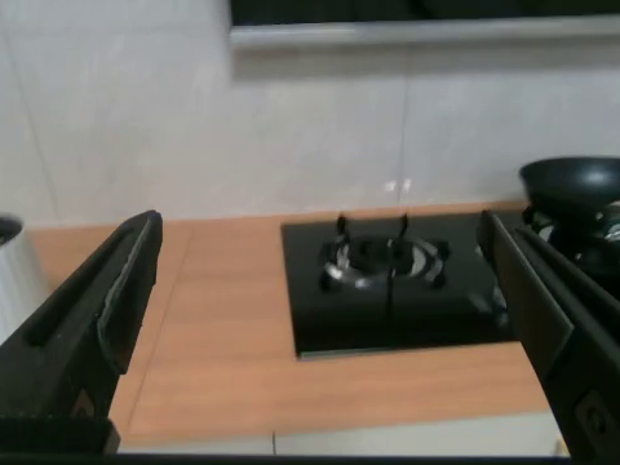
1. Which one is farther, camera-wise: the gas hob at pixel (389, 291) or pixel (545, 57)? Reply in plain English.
Pixel (545, 57) is further away.
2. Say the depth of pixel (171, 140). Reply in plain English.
Somewhere near 85.9 centimetres.
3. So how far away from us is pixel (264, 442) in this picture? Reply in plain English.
44.2 centimetres from the camera.
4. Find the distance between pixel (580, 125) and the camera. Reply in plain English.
About 94.5 centimetres.
